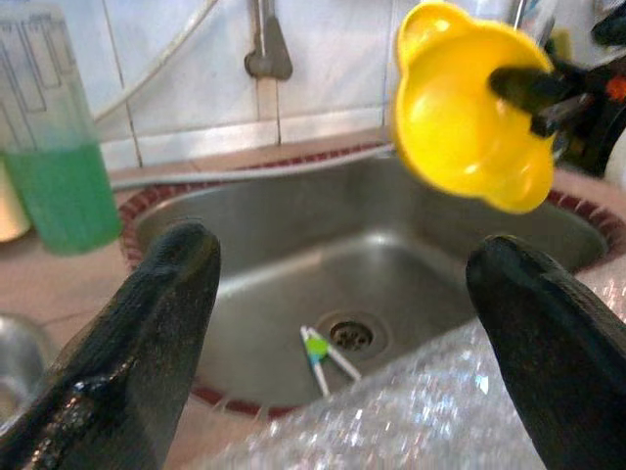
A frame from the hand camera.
the spot at x=570, y=366 vs the drain near x=351, y=336, which is further away
A. the spot at x=570, y=366
B. the drain near x=351, y=336
Answer:
B. the drain near x=351, y=336
Find the difference in distance from the camera, the spot at x=190, y=116 versus the spot at x=597, y=309.
A. 10.4 inches
B. 16.7 inches
Answer:
B. 16.7 inches
What depth would a depth sensor at the camera report for the spot at x=494, y=138?
A. 53.0 inches
B. 24.4 inches
C. 11.2 inches
Answer:
C. 11.2 inches
